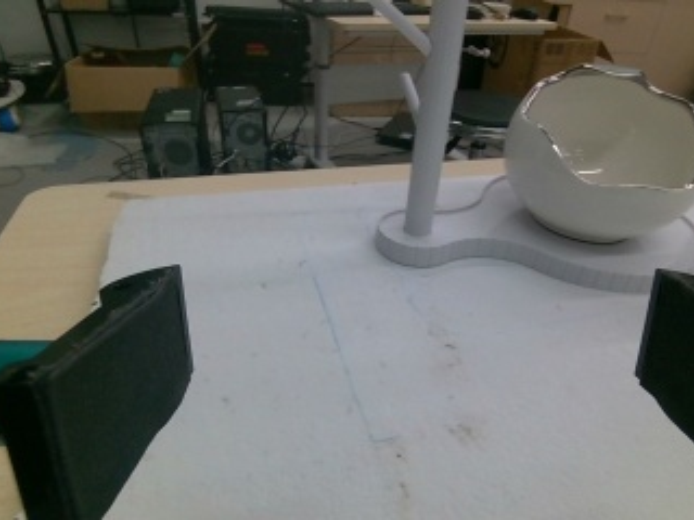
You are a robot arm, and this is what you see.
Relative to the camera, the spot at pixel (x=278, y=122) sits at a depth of 256.8cm.
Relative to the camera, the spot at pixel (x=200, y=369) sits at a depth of 24.1cm.
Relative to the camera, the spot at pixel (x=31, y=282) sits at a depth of 32.8cm.
